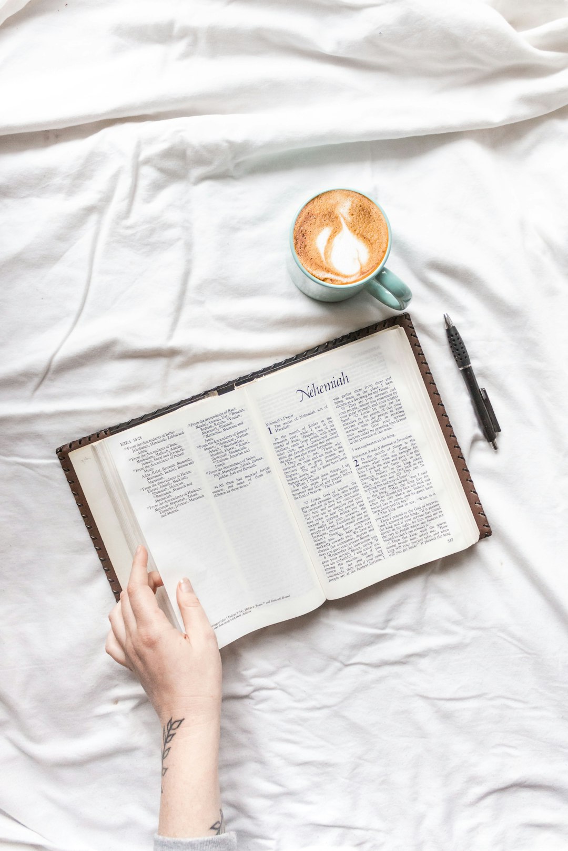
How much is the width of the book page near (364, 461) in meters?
0.157m
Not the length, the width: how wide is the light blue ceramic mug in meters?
0.095m
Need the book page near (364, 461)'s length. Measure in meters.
0.221m
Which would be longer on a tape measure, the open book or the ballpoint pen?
The open book
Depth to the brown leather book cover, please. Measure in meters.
0.733m
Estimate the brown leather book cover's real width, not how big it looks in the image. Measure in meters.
0.366m
